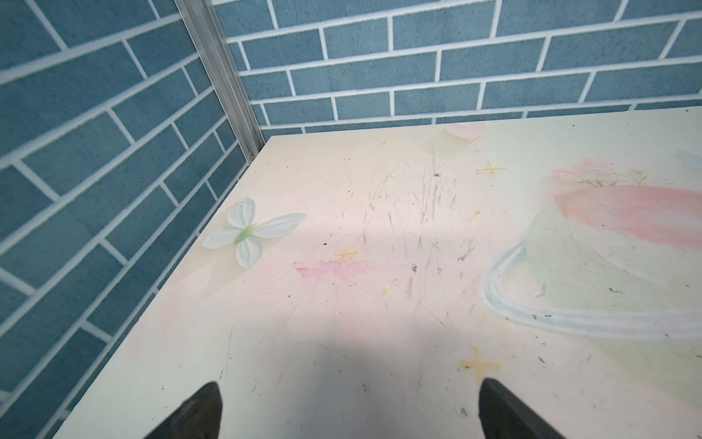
[request] Does point <332, 60> appear deeper in the image than point <200, 339>?
A. Yes
B. No
[reply] A.
[request] Camera distance of point <154, 345>?
A. 74.8 cm
B. 11.5 cm
C. 40.1 cm
D. 21.5 cm
[reply] D.
[request] Point <332, 60> from point <200, 339>, distance?
A. 18.4 cm
B. 36.6 cm
C. 72.7 cm
D. 9.3 cm
[reply] B.
[request] depth from camera for point <625, 291>
A. 119.3 cm
B. 64.6 cm
C. 35.0 cm
D. 19.0 cm
[reply] D.
[request] What's the depth of point <128, 244> in this frame?
A. 17.7 cm
B. 29.9 cm
C. 10.5 cm
[reply] B.
[request] Please tell me the depth of point <52, 26> as seen from the camera.
A. 24.5 cm
B. 14.0 cm
C. 8.0 cm
[reply] A.
[request] What's the range from the camera to point <349, 24>?
A. 53.5 cm
B. 36.1 cm
[reply] B.
